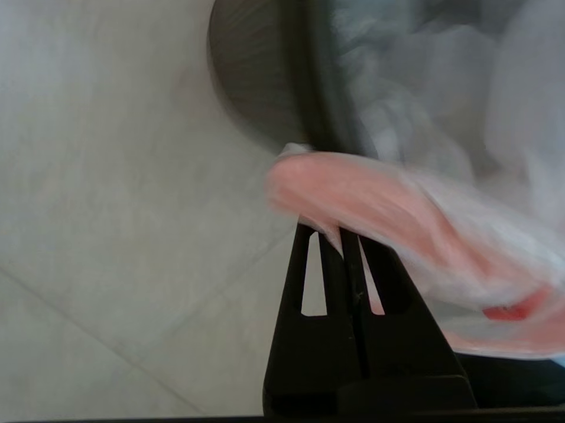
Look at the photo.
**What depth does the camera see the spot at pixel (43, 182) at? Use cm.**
33.4cm.

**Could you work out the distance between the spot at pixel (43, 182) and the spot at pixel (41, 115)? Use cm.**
About 5.5cm.

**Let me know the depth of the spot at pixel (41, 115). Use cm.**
I'd estimate 32.0cm.

